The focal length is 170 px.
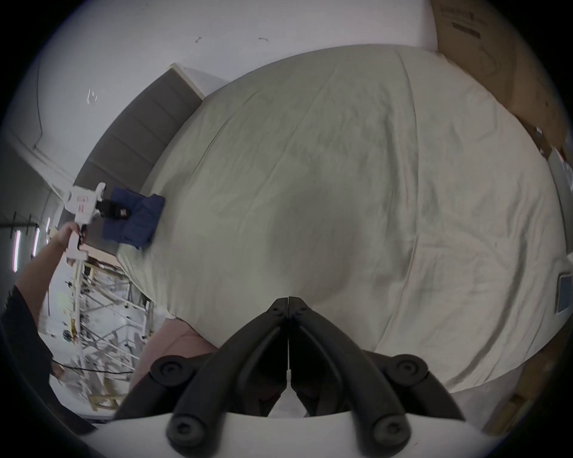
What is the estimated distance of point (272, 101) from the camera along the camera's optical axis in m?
0.38

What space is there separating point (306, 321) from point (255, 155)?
1.000 ft

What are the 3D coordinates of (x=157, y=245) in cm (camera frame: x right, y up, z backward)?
(-32.0, -4.1, -34.5)

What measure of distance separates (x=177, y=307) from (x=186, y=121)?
1.01 m

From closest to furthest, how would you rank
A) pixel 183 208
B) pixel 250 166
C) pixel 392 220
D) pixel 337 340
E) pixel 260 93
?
pixel 337 340 → pixel 392 220 → pixel 250 166 → pixel 183 208 → pixel 260 93

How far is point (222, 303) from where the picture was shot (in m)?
0.22

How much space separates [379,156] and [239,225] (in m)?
0.23

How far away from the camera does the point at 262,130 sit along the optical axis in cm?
33.4

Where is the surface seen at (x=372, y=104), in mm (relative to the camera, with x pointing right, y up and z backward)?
(168, 242, -246)

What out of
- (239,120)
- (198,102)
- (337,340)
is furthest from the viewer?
(198,102)

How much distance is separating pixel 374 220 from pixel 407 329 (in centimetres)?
12.8

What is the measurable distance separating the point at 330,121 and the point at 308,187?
0.15 metres

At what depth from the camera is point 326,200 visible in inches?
8.38

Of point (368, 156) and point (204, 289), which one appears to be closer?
point (368, 156)

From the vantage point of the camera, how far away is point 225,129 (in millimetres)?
417

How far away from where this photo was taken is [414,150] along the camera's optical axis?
18.5 centimetres

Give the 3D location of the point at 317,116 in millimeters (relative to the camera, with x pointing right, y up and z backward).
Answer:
(62, 222, -284)

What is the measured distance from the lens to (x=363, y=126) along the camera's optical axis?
9.21 inches

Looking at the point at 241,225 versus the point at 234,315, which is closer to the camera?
the point at 234,315

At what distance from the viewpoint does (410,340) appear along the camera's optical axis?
4.65 inches

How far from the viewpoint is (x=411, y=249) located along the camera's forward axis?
0.15 m

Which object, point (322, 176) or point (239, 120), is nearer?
point (322, 176)

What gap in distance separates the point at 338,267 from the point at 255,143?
0.955ft
